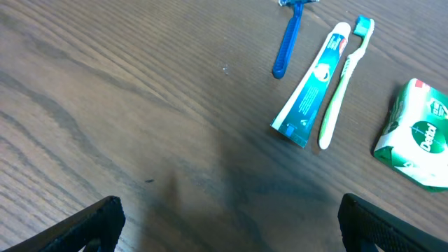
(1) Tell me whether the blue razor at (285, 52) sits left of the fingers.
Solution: no
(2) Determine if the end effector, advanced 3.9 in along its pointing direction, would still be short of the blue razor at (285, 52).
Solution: yes
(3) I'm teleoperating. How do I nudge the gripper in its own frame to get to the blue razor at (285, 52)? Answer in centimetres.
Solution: 5.9 cm right / 3.9 cm up / 16.5 cm forward
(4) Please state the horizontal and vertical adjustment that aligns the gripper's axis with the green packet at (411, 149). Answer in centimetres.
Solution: 14.4 cm right / 2.0 cm down
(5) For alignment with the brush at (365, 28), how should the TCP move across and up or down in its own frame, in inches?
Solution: 6.2 in right / 2.4 in up
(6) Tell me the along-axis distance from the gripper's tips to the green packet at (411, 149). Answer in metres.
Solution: 0.078 m
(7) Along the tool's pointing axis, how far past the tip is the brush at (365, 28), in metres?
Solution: 0.205 m
